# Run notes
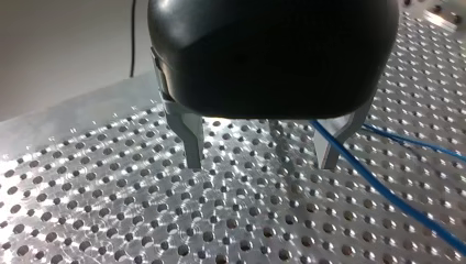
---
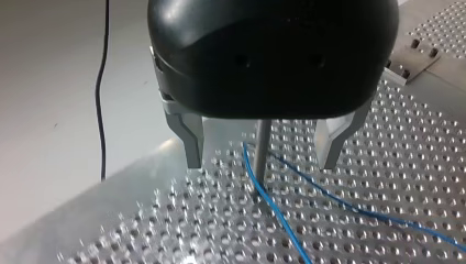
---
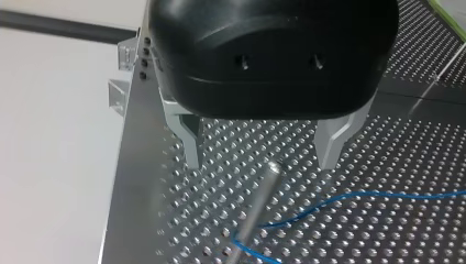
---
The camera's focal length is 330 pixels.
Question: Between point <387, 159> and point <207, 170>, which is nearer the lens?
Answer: point <207, 170>

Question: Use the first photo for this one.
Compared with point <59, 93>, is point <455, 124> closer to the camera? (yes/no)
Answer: yes

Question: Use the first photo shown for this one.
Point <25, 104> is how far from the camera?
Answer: around 36.2 centimeters

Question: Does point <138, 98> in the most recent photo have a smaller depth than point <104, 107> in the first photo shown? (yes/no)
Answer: no

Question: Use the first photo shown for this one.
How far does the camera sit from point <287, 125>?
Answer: around 31.9 centimeters

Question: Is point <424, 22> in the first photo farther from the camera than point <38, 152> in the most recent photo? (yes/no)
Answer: yes

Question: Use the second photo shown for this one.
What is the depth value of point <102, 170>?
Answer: around 36.5 centimeters

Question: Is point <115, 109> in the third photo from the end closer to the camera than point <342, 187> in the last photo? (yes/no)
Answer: yes

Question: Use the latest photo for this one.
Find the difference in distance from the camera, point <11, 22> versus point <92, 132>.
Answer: around 13.9 centimeters

